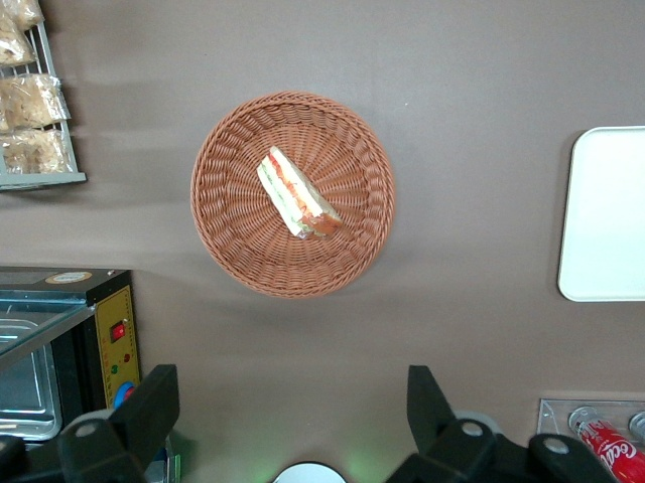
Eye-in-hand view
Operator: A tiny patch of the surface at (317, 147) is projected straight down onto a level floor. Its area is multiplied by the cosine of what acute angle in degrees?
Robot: 0 degrees.
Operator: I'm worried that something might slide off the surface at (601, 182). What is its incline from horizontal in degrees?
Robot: 0 degrees.
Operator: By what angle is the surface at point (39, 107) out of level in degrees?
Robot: 5 degrees.
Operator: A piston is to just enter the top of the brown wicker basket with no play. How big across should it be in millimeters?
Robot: 274 millimeters.
